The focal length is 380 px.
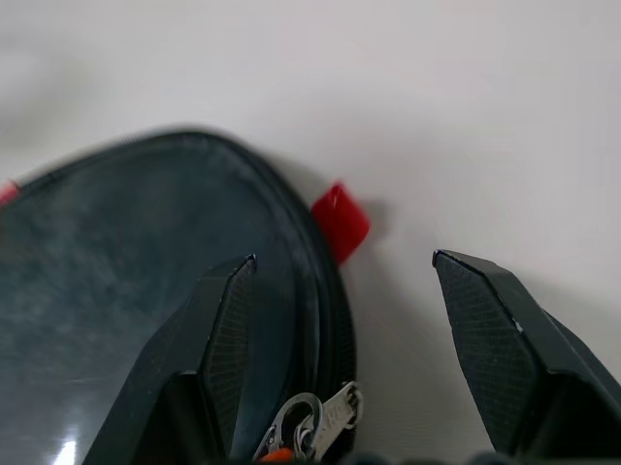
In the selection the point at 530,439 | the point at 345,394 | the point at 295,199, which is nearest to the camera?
the point at 530,439

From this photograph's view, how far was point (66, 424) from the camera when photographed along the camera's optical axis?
0.377ft

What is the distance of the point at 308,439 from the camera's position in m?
0.083

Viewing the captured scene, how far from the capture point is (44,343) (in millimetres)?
131

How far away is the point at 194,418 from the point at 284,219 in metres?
0.072

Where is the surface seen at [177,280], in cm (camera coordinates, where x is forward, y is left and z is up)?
(13.0, 4.4, -1.6)

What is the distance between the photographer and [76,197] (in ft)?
0.535

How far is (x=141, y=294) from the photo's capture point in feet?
0.430

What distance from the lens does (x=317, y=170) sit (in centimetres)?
16.2

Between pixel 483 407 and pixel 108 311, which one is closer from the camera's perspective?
pixel 483 407

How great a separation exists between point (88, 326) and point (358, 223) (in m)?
0.101

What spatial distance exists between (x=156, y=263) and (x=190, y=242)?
1.4cm

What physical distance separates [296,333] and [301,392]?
0.015 metres

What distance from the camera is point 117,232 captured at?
5.78 inches

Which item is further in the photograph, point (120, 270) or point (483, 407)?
point (120, 270)

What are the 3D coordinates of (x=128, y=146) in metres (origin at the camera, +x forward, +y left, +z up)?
(0.168, 0.078, 0.038)

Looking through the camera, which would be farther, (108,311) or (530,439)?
(108,311)

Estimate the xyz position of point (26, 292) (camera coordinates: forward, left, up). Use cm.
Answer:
(14.4, 10.7, -2.3)

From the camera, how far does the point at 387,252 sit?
0.138 m

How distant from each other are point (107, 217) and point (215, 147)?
0.052 meters

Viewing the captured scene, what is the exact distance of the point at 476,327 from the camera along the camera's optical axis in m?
0.079

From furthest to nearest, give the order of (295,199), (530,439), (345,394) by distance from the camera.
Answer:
(295,199)
(345,394)
(530,439)
